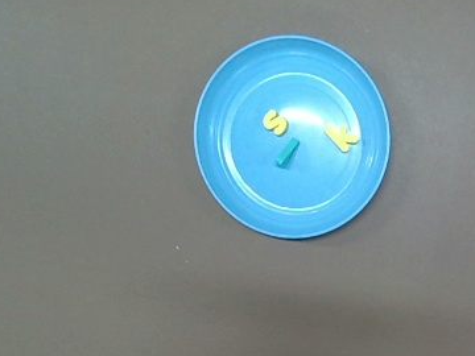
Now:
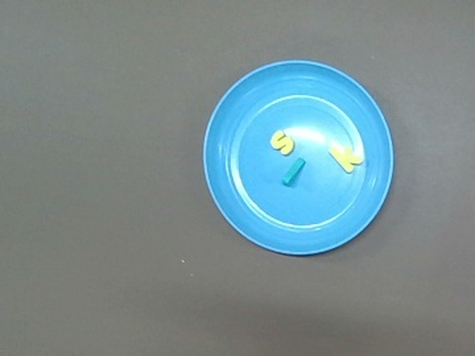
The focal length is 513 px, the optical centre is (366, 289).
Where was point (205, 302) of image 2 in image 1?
[201, 289]
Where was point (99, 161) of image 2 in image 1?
[89, 146]
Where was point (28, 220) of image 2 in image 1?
[19, 209]
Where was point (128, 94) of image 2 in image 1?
[116, 76]
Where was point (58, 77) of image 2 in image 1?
[43, 60]
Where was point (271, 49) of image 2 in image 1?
[261, 25]
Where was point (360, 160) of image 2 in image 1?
[356, 139]
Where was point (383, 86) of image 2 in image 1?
[378, 60]
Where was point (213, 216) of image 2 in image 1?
[206, 201]
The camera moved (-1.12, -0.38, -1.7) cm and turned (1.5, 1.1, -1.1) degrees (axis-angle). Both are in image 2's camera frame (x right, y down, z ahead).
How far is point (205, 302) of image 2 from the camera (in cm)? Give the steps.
Same point in image 1: (201, 289)
Lens distortion: small
With the camera's turn undone = (201, 289) rotated by (-1.5, -1.1, 1.1) degrees = (190, 299)
Disparity in x = 190 - 205 = -15 px
Pixels from centre = 190 - 366 = -176 px
Depth = (focal length * move right - pixels from centre * move ahead) / disparity = (513 * (-1.12) - (-176) * (-1.7)) / (-15) = (-574.56 - 299.2) / (-15) = -873.76 / (-15) = 58.3 cm
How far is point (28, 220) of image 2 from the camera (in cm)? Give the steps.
Same point in image 1: (19, 209)
Lens distortion: too large to triangulate
Depth: about 56.8 cm
